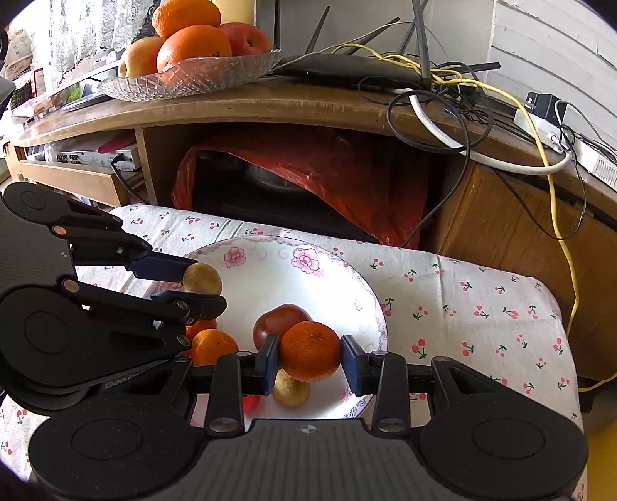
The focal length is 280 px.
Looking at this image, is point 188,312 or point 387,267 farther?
point 387,267

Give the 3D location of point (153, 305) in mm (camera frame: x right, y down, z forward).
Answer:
(-68, 15, 112)

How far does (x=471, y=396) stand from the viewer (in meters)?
0.063

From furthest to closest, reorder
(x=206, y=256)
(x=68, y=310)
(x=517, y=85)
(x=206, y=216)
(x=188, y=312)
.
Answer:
1. (x=517, y=85)
2. (x=206, y=216)
3. (x=206, y=256)
4. (x=188, y=312)
5. (x=68, y=310)

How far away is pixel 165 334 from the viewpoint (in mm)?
105

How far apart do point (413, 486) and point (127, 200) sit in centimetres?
41.8

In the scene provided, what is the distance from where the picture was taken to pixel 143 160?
1.059 ft

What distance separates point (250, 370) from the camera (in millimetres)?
91

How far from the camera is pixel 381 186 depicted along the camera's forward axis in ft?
1.204

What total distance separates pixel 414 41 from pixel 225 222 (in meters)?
0.418

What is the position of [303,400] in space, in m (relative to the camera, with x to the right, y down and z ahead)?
(-0.003, 0.077, 0.159)

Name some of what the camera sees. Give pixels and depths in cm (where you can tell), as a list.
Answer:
- wooden shelf (270, 108): 22.3 cm
- glass dish (193, 75)
- small brown fruit (291, 389): 15.7 cm
- cherry-print table (463, 308): 22.8 cm
- tangerine (309, 351): 12.0 cm

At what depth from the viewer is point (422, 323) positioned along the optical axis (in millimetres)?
221

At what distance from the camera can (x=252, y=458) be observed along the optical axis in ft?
0.154

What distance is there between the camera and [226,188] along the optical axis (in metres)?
0.384

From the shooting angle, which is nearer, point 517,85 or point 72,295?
point 72,295

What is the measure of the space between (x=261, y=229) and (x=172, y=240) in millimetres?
96

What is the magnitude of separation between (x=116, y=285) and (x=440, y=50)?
63.0cm
